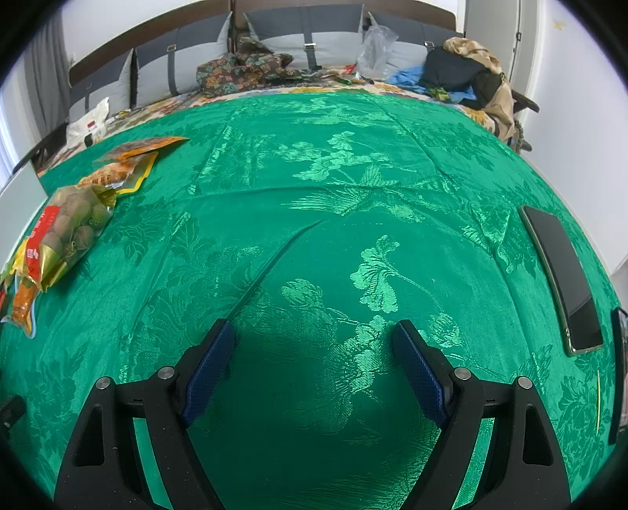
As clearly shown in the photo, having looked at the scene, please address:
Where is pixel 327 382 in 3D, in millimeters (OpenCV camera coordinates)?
(7, 55, 102)

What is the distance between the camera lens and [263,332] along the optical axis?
118 millimetres

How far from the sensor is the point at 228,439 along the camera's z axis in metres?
0.08

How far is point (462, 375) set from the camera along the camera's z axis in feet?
0.22

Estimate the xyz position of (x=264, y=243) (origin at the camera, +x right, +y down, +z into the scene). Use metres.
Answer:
(-0.031, -0.012, 0.153)

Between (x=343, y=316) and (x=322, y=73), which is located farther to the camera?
(x=322, y=73)

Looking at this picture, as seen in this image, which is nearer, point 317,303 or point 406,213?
point 317,303

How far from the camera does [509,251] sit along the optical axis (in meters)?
0.15

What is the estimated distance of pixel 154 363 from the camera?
103 millimetres

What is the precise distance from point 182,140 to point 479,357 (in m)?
0.39

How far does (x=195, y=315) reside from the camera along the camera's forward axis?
0.12 metres

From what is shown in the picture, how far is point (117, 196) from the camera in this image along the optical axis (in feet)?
0.66

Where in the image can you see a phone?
(561, 281)

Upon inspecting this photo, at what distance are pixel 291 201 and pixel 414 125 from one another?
249 mm

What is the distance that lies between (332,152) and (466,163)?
0.16 metres

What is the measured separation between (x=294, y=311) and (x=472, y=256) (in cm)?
12.7

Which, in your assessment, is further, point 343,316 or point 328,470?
point 343,316

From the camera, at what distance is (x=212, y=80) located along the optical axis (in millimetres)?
658
